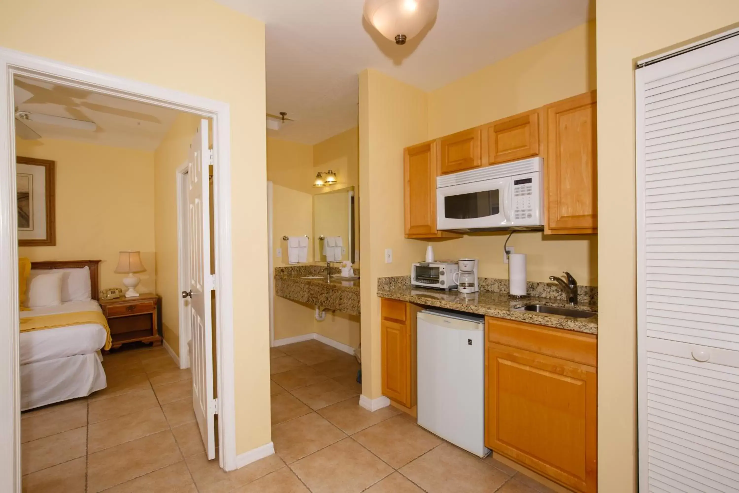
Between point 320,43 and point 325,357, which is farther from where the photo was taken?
point 325,357

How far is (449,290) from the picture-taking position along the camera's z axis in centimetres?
267

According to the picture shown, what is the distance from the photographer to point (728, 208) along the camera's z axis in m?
1.26

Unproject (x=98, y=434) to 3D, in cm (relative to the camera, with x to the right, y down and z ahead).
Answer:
(-199, 138, 246)

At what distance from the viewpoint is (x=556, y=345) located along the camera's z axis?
5.69 feet

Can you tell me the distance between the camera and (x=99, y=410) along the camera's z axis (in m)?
2.82

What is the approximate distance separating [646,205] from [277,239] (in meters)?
3.83

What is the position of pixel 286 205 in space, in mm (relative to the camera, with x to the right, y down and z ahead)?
(-1117, -558, 4531)

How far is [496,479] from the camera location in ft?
6.27

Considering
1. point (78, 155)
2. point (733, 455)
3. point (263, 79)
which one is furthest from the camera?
point (78, 155)

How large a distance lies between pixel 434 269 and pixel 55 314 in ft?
12.4

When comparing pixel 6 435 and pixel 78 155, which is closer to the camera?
pixel 6 435

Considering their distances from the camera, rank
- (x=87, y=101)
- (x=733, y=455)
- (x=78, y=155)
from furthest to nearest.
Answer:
(x=78, y=155), (x=87, y=101), (x=733, y=455)

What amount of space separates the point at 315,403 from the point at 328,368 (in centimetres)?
79

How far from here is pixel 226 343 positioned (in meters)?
1.99

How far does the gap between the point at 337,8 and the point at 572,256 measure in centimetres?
218

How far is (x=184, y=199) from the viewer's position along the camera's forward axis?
11.6 ft

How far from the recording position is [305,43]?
236 centimetres

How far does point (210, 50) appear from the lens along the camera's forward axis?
6.33 ft

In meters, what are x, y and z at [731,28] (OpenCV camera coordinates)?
(1.35, -0.81, 1.25)

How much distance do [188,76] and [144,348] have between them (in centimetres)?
394

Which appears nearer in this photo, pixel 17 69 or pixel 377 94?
pixel 17 69

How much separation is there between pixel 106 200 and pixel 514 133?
16.8 ft
